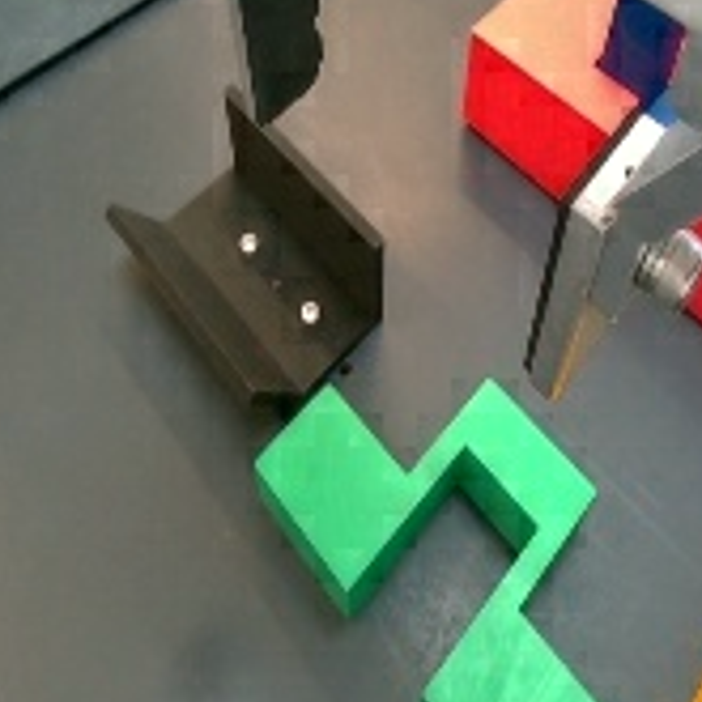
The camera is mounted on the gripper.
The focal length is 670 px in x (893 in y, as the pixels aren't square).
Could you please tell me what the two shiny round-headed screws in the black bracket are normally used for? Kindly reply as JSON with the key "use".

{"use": "fastening parts together"}

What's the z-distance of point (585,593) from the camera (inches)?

~11.6 inches

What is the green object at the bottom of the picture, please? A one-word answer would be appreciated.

Block

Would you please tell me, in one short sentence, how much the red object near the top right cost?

I'm sorry, but I can't tell its price from the photo.

